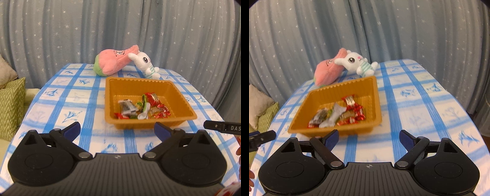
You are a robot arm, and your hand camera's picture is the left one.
Q: Find out if the surface at column 41, row 137 is farther than 2.1 in from the camera
(yes/no)
A: yes
Q: Give me the difference in range between the star-print curtain at pixel column 75, row 30 and the blue-checked tablecloth at pixel column 63, row 102, the first being farther. A rough figure will do.
A: 10 in
Q: Depth reading at the surface at column 52, row 139? A rough figure will do.
A: 3 in
Q: Identify whichever of the white plush rabbit at pixel column 145, row 63 and the surface at column 110, row 129 lies farther from the camera.
A: the white plush rabbit at pixel column 145, row 63
Q: Report the depth difference of the surface at column 177, row 131 with respect to the surface at column 37, row 140. A rough figure will do.
A: 1 in
Q: Please tell me the depth of the orange plastic tray at pixel column 149, row 84 as seen from the camera. A rough figure will do.
A: 16 in
Q: How far does the pink plush toy at pixel column 114, row 62 lie from the point of view of this shot? A rough figure will do.
A: 20 in
